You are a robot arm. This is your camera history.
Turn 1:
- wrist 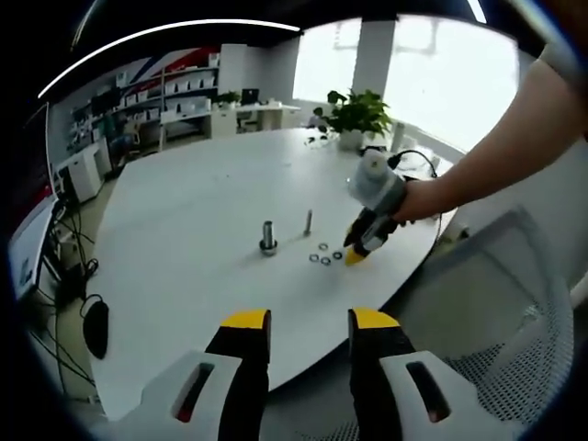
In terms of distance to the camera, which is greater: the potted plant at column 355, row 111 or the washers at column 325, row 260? The potted plant.
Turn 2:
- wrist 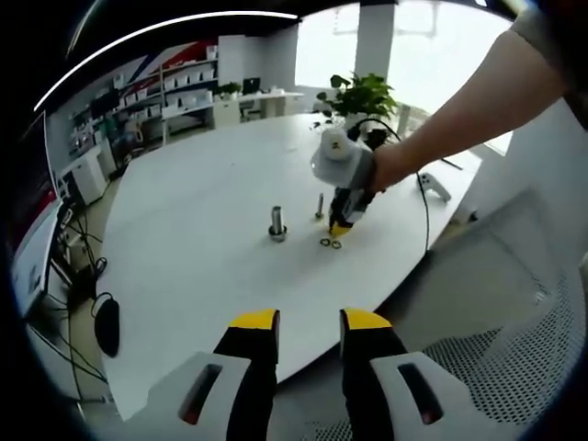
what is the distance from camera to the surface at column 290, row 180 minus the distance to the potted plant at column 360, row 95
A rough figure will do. -26cm.
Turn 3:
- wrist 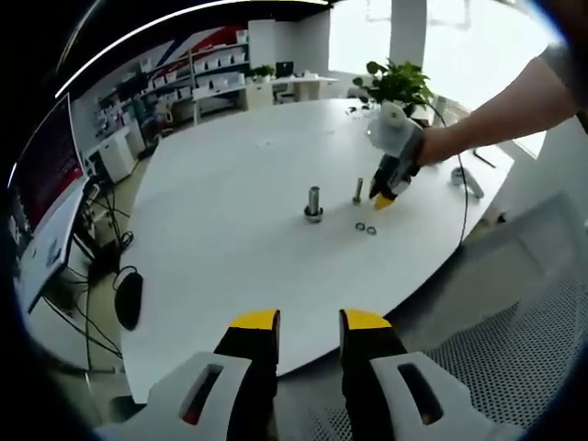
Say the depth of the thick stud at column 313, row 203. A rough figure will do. 34cm.
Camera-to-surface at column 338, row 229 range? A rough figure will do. 36cm.
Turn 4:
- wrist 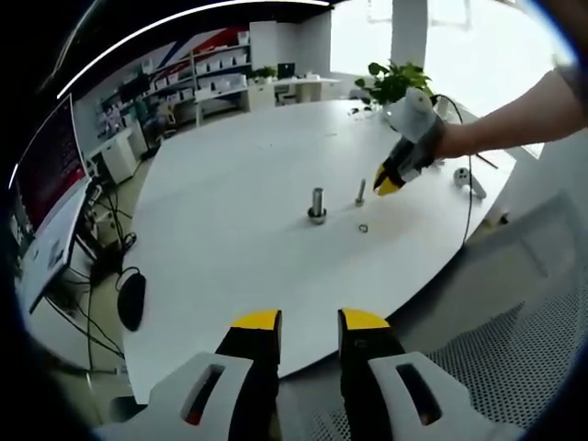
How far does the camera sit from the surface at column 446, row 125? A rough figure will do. 22cm.
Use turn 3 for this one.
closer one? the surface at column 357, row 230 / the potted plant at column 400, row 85 The surface at column 357, row 230.
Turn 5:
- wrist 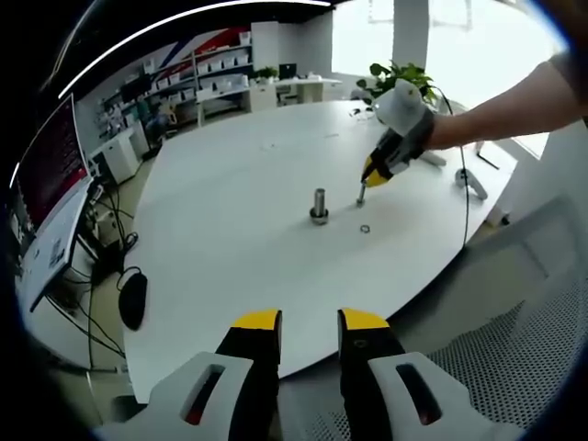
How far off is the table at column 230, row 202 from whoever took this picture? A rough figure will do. 42cm.
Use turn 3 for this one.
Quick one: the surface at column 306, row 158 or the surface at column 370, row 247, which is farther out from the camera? The surface at column 306, row 158.
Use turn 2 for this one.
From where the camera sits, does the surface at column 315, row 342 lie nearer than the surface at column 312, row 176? Yes.
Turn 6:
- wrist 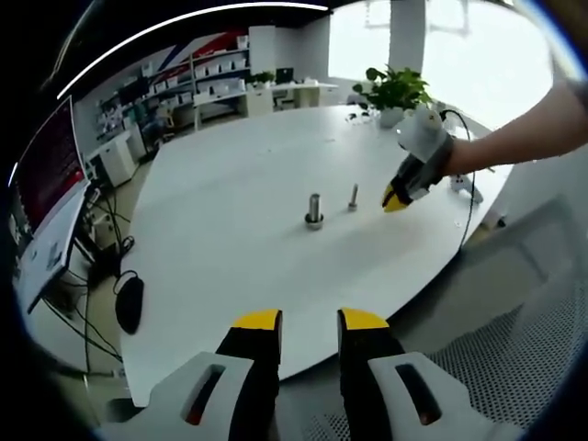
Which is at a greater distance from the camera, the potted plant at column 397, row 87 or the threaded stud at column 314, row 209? The potted plant.
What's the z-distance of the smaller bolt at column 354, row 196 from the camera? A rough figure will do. 40cm.
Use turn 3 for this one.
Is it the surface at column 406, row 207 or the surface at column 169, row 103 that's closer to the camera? The surface at column 406, row 207.
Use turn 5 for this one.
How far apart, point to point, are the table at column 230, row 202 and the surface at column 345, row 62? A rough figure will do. 431cm.
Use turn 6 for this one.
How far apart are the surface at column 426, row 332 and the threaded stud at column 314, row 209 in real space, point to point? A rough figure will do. 28cm.
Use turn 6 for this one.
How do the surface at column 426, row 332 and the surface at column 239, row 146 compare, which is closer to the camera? The surface at column 426, row 332.
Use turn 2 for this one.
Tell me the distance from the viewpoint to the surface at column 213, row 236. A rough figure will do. 36cm.
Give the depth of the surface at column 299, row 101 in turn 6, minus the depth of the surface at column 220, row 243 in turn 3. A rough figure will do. 288cm.
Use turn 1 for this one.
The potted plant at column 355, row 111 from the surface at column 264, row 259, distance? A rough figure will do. 87cm.
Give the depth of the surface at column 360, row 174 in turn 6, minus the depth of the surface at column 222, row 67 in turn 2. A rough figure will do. -305cm.
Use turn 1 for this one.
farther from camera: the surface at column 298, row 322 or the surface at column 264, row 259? The surface at column 264, row 259.
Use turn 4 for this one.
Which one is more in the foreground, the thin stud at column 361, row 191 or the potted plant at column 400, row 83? The thin stud.
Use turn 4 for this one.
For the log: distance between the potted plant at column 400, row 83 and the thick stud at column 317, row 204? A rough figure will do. 85cm.
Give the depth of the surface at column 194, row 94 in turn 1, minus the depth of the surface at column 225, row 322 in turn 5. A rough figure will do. 315cm.
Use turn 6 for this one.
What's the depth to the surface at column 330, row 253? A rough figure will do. 33cm.
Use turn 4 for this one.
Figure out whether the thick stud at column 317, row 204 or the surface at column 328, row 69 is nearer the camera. The thick stud at column 317, row 204.
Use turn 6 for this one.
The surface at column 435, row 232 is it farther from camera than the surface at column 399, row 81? No.
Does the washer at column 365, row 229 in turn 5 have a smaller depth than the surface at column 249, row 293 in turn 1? No.
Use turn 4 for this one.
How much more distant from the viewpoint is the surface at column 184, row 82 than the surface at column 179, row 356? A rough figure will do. 302cm.
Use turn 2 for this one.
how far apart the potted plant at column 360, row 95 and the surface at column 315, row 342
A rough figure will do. 102cm.
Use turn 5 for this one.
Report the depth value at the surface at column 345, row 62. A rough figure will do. 297cm.
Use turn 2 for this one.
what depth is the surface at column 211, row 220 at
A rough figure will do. 40cm.
